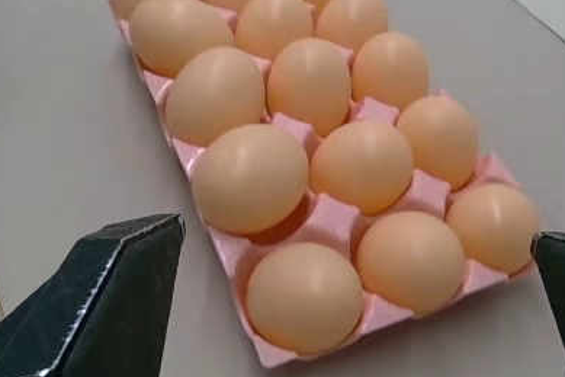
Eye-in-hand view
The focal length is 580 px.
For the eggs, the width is 0.040 m.
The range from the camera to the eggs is 0.257 m.
